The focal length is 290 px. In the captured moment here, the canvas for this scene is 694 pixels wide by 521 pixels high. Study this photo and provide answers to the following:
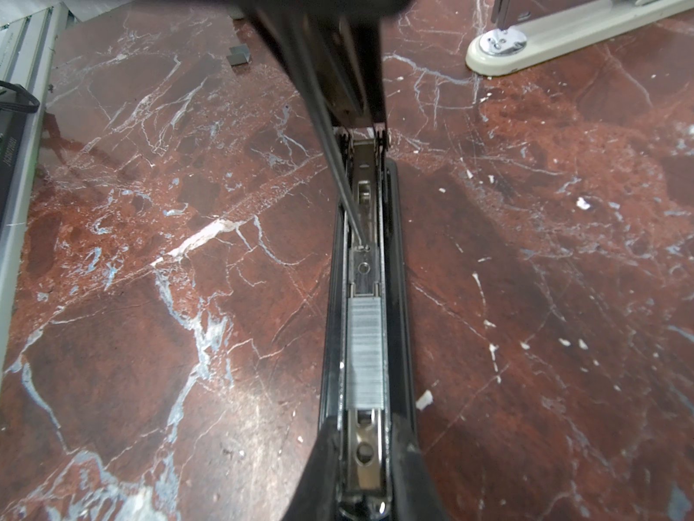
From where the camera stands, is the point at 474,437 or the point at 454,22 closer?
the point at 474,437

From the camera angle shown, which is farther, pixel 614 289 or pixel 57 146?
pixel 57 146

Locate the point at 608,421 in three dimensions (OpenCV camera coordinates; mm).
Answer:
(90, 52, 96)

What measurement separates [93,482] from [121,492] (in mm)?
14

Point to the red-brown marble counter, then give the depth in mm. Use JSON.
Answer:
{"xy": [587, 315], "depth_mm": 112}

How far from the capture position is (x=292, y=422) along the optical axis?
0.384 ft

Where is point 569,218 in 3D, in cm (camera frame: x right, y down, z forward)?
(10.4, -1.8, 13.1)

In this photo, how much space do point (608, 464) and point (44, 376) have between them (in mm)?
241

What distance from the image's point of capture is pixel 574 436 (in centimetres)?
9.6

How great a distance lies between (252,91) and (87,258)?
0.503 ft

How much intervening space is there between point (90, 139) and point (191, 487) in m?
0.259

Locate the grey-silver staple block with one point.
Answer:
(365,352)

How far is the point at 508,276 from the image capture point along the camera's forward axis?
0.125m

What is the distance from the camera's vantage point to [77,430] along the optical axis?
0.134 meters

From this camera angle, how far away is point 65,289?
17.5 centimetres

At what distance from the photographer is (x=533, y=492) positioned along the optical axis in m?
0.092

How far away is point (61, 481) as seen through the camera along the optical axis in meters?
0.126

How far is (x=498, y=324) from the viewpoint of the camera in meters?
0.117

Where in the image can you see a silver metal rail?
(364, 216)

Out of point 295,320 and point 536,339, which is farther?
point 295,320
